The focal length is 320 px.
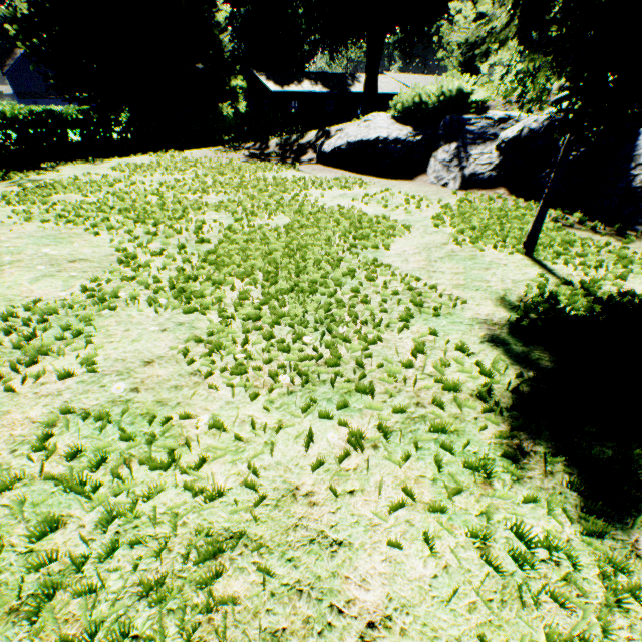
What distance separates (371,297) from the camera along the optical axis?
333 cm

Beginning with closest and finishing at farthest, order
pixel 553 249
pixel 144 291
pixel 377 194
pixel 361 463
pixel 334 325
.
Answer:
pixel 361 463 → pixel 334 325 → pixel 144 291 → pixel 553 249 → pixel 377 194

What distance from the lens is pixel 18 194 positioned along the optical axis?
6539 mm

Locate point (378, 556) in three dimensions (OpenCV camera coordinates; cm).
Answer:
(26, 105, 143)

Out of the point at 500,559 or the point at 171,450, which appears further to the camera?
the point at 171,450

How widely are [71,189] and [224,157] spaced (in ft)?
19.0

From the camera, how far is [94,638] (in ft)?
3.80

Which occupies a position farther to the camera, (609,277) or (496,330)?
(609,277)

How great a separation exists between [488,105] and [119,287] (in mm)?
10039

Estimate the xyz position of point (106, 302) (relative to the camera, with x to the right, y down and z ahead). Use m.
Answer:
(-2.15, -0.19, 3.22)

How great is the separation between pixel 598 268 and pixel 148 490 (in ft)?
16.7

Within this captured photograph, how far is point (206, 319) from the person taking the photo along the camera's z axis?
2979mm

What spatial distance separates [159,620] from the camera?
3.99ft

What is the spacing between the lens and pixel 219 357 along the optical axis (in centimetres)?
254

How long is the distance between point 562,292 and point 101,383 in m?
4.25

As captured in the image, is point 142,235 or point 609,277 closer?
point 609,277

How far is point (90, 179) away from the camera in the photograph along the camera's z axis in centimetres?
815

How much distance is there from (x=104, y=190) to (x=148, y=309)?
601 cm

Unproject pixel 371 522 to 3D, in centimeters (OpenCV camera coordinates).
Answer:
(24, 97, 155)

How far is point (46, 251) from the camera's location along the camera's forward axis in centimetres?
399

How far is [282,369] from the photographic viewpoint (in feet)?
7.95

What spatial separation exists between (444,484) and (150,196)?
7587 mm

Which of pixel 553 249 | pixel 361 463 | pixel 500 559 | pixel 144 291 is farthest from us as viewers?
pixel 553 249
